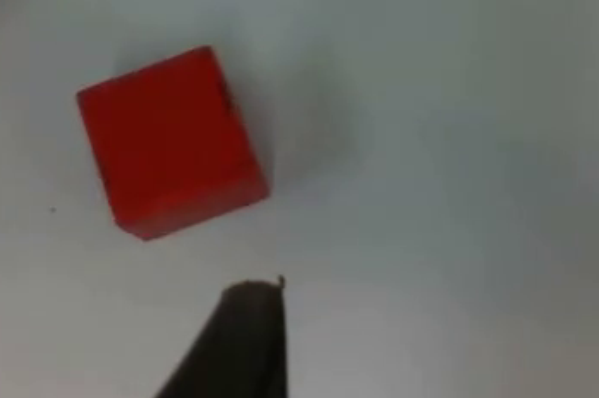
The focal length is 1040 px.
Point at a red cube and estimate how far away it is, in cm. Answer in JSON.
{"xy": [177, 162], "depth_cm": 34.1}
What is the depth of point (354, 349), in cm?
36.9
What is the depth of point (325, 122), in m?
0.39
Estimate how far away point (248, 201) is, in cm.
37.7
